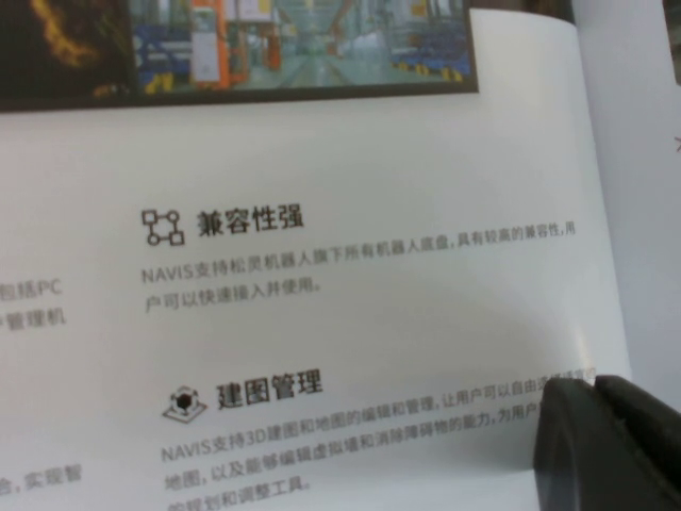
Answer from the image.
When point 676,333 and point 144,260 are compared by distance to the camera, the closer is point 144,260.
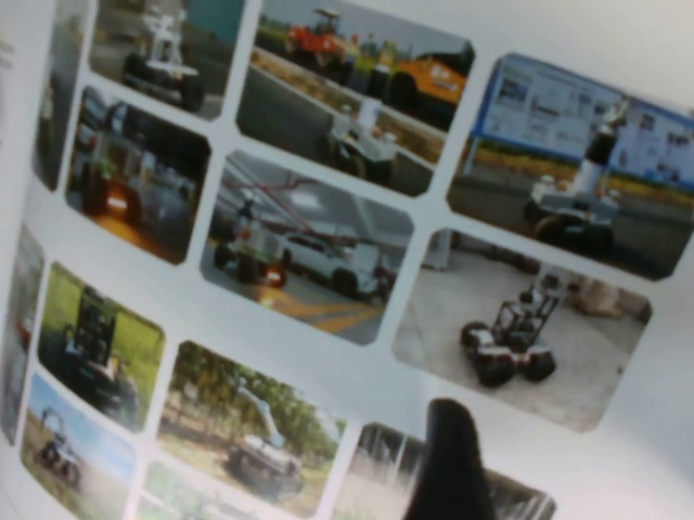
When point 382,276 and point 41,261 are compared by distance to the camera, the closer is point 382,276.
